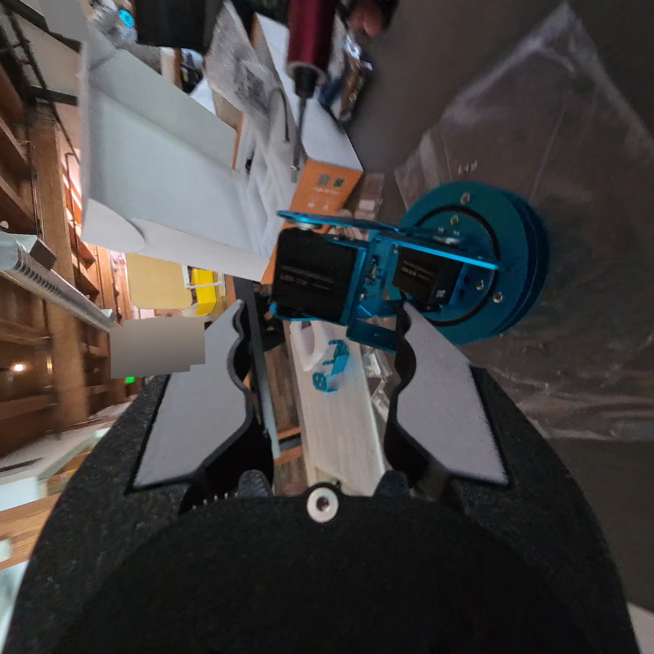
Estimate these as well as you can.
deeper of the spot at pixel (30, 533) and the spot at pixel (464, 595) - the spot at pixel (30, 533)
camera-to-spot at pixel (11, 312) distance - 4923 millimeters
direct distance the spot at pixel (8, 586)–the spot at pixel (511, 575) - 4452 millimeters
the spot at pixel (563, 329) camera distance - 209 millimeters
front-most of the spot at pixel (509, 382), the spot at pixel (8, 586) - the spot at pixel (509, 382)
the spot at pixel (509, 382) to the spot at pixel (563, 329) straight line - 63 millimeters
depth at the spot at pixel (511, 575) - 43 millimeters
